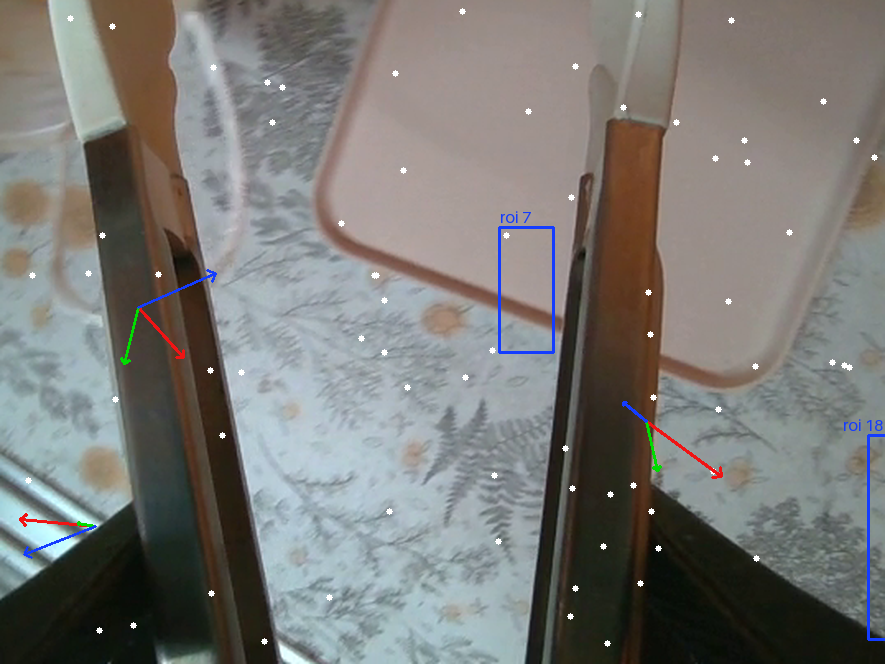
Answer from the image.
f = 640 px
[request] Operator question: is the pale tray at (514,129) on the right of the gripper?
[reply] yes
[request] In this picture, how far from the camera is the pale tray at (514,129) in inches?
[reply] 14.0 inches
